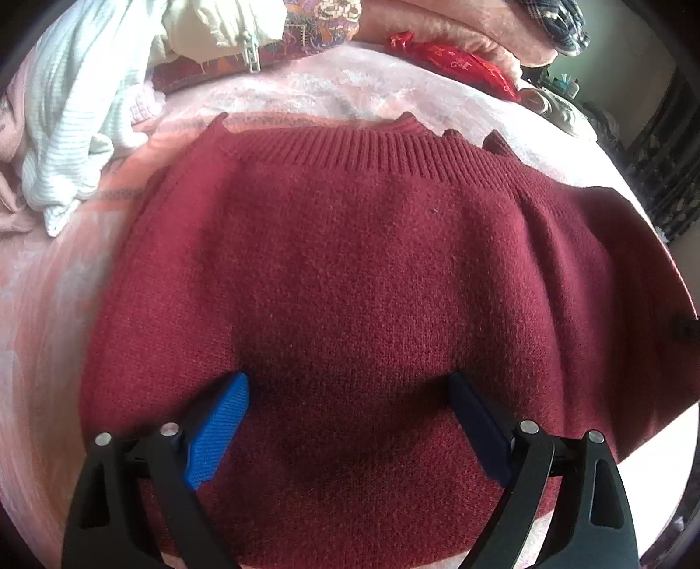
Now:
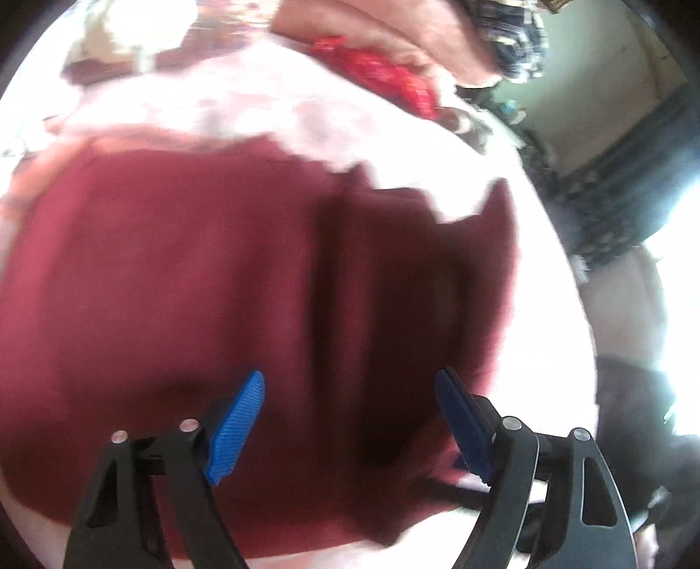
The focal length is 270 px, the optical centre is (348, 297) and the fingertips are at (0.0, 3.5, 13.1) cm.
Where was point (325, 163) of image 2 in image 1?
[465, 140]
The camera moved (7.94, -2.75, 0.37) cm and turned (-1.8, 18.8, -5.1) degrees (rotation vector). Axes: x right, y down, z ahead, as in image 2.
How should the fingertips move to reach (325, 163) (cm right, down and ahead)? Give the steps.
In image 1: (465, 140)
Lens distortion: too large to triangulate
Depth by eye ≈ 24.9 cm
Right of the camera ≈ -2.4 cm
Down from the camera ≈ -13.6 cm
From the fingertips = (right, down, depth) − fingertips = (-2.4, -13.6, 24.9) − (0.0, 3.5, 13.1) = (-2.4, -17.1, 11.8) cm
Would the fingertips close on that exact spot? no
